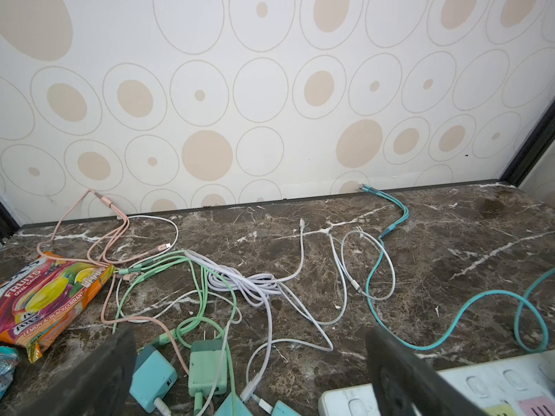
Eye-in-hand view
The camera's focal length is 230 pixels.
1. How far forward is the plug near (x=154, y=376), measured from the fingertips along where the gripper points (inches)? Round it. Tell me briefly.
3 in from the fingertips.
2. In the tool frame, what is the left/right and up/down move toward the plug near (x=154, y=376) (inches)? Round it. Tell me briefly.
Translate 4 in to the left and 7 in down.
